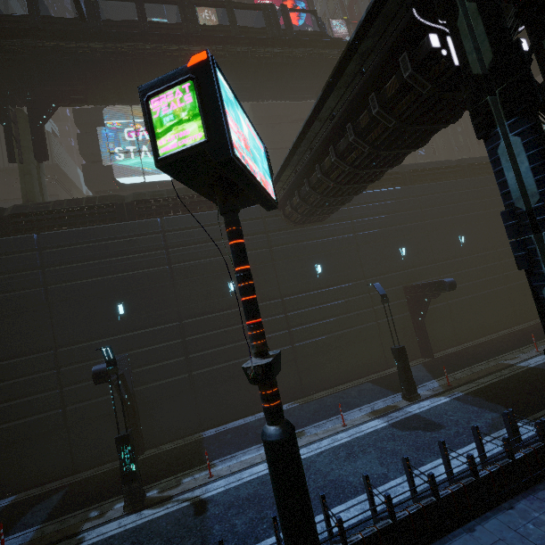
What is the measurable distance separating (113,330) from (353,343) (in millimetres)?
13984

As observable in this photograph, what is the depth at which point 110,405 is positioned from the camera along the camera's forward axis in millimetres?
14142

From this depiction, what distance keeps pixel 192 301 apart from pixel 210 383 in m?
4.56

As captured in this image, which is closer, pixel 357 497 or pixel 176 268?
pixel 357 497

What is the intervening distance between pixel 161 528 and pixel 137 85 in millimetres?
25211

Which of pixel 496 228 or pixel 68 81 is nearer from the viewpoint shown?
pixel 68 81

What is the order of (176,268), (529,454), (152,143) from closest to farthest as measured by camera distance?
(152,143)
(529,454)
(176,268)

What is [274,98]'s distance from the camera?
82.6 feet

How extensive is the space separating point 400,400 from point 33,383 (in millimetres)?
17503

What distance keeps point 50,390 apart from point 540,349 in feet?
84.9

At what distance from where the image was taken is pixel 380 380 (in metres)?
16.8

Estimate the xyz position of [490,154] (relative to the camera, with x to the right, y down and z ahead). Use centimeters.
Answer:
(469, -253, 619)

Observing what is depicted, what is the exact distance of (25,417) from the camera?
13.3 meters

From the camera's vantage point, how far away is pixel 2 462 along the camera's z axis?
42.3 ft

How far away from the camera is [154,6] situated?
3086 centimetres

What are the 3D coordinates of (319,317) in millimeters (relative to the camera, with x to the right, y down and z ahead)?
(2924, 2824, 17690)

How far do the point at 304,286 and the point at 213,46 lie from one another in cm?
1749

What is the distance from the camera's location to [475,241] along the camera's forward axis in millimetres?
22178

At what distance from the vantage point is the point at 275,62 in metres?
21.4

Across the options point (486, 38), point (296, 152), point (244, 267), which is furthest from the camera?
point (296, 152)

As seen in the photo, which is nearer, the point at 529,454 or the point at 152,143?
the point at 152,143

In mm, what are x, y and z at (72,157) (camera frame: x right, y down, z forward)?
(-36102, -20765, 51317)

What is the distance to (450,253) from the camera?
2136 centimetres
